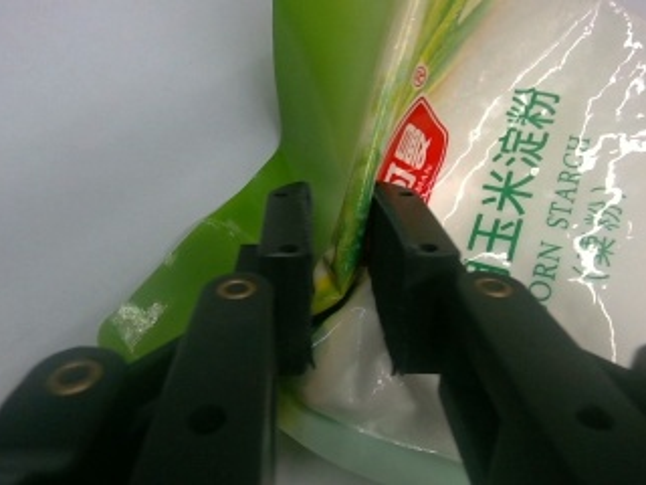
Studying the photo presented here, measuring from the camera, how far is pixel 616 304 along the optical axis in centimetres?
12.8

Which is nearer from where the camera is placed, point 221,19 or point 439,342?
point 439,342

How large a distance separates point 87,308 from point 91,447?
5.4cm

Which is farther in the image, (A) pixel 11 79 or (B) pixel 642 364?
(A) pixel 11 79

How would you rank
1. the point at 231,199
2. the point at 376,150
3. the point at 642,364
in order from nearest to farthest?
the point at 642,364
the point at 376,150
the point at 231,199

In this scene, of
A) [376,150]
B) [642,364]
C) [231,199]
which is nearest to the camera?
[642,364]

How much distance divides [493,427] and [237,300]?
0.042 metres

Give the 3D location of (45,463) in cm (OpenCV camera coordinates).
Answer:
(-3.0, 2.4, 4.7)

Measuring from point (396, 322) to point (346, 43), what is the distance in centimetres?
5.6

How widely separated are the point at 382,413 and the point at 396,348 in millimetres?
18

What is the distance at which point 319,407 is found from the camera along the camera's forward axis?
0.294ft

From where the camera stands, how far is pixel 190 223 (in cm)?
10.7

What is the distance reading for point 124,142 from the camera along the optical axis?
0.362 ft

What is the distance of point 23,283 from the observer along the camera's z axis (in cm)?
9.4

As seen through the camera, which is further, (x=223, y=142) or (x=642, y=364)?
(x=223, y=142)

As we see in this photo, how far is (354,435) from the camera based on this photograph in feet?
0.294

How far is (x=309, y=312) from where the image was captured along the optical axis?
7.7cm

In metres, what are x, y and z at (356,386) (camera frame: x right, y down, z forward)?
(0.007, 0.030, 0.091)

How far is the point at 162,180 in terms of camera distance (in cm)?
11.0

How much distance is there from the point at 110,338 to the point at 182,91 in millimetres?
68

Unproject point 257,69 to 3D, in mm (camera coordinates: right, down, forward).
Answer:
(-19, -51, 128)

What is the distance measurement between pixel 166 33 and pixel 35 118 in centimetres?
4.3

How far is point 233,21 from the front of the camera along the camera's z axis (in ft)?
0.430
